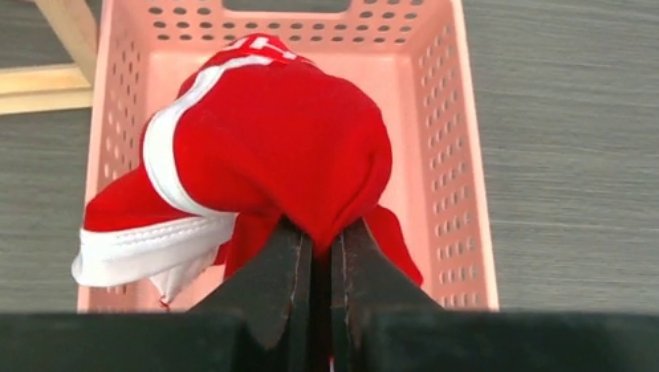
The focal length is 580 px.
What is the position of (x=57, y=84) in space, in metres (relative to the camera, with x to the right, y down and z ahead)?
(-0.163, -0.061, 0.339)

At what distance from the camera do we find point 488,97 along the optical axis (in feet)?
1.39

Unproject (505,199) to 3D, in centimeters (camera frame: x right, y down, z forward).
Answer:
(12.5, 0.9, 40.7)

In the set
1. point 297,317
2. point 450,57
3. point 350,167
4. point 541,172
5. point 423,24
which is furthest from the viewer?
point 541,172

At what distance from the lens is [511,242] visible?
0.40 meters

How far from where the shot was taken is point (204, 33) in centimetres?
37.7

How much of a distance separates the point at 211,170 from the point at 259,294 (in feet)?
0.15

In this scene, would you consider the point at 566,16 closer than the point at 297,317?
No

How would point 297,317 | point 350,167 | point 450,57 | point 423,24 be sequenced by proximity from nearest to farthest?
point 297,317 < point 350,167 < point 450,57 < point 423,24

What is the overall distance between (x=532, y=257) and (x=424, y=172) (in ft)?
0.31

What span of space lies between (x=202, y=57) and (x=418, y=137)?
0.534 ft

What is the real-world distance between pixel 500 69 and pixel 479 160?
140 millimetres

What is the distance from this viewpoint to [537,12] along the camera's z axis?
0.45 m

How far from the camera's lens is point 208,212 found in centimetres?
14.2

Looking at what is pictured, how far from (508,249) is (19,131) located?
339 millimetres

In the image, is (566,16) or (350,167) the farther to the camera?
(566,16)

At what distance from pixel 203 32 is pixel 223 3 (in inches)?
1.41

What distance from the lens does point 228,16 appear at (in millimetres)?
360

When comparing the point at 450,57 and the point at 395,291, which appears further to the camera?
the point at 450,57

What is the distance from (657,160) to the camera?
429 mm

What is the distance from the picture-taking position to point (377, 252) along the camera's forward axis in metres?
0.11

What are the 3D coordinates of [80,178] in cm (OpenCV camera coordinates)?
(-16.3, -0.6, 37.4)

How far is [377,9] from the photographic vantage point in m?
0.36
